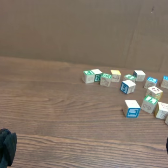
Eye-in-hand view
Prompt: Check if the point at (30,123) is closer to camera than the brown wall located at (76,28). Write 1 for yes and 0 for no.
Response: 1

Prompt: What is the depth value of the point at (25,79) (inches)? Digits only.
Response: 18.6

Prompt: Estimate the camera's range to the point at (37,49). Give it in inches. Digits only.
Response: 24.7

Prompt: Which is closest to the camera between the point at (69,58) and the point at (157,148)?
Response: point at (157,148)

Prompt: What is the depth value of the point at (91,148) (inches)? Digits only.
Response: 11.1

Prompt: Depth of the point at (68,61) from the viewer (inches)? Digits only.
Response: 25.3

